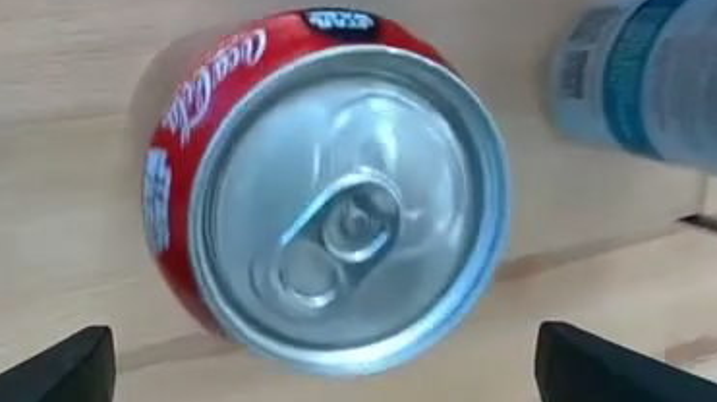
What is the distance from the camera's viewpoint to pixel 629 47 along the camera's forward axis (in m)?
0.21

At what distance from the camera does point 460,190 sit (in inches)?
4.42

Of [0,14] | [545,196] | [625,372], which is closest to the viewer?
[625,372]

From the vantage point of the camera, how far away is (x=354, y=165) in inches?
4.11

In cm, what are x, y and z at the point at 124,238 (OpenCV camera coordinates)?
(-8.2, 1.3, 21.0)

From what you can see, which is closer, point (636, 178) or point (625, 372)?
point (625, 372)

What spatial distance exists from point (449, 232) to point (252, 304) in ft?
0.12

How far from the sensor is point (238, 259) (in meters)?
0.10

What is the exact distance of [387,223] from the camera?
0.11m

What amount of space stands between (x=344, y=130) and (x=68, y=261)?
145 millimetres

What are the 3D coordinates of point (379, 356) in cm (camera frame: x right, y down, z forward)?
(0.4, 2.8, 11.4)

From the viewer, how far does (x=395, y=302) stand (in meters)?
0.11

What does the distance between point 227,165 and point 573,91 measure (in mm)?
170

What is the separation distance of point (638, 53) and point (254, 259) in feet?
0.51

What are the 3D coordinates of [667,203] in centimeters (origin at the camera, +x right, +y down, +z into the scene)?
(13.1, 0.2, 29.0)

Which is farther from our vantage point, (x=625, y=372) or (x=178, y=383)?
(x=178, y=383)

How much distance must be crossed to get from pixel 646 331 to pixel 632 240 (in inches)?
2.31

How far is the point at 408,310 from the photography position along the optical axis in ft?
0.37

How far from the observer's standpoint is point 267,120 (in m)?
0.10

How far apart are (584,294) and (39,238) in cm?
27.3

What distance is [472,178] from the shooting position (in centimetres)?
11.2

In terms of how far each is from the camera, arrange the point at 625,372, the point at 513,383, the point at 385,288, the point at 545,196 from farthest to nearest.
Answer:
the point at 513,383, the point at 545,196, the point at 385,288, the point at 625,372

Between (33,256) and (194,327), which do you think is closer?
(33,256)
